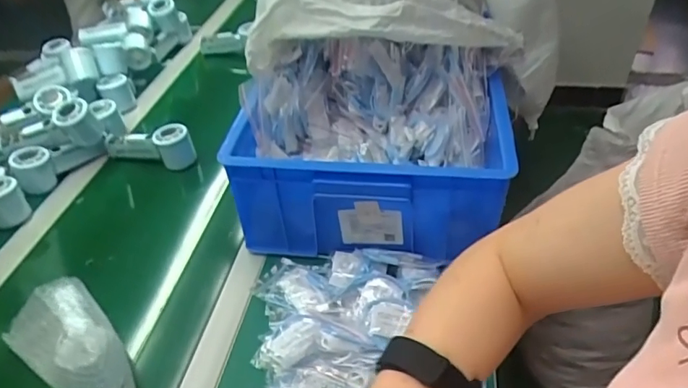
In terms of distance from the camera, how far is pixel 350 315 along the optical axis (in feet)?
1.939

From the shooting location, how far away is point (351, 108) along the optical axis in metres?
0.732

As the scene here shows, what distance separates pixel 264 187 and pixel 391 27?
25.3cm

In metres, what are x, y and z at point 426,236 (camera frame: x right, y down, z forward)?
(0.110, 0.056, 0.678)

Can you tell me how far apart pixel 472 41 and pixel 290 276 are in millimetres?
385

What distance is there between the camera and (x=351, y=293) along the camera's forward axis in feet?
2.014

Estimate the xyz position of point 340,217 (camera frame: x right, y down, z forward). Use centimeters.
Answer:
(-0.5, 2.9, 64.2)

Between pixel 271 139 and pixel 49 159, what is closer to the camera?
pixel 271 139

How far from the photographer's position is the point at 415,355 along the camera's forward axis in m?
0.314

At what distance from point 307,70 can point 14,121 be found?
1.560 feet

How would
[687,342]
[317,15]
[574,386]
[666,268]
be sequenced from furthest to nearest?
1. [574,386]
2. [317,15]
3. [666,268]
4. [687,342]

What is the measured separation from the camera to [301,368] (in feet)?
1.756

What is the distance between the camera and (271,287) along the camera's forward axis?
25.15 inches

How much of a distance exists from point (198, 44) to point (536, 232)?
99.4cm

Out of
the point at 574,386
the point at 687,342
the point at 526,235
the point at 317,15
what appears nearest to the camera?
the point at 687,342

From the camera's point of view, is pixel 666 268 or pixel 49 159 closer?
pixel 666 268

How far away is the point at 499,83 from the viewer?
69.4 centimetres

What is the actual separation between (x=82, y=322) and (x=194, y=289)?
14.2 centimetres

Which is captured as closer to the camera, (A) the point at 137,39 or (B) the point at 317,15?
(B) the point at 317,15

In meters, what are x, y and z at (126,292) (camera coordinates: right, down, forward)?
(-0.418, 0.188, 0.985)

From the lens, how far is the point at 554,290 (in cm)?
31.8

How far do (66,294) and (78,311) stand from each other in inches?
1.80

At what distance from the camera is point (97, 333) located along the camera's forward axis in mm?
542
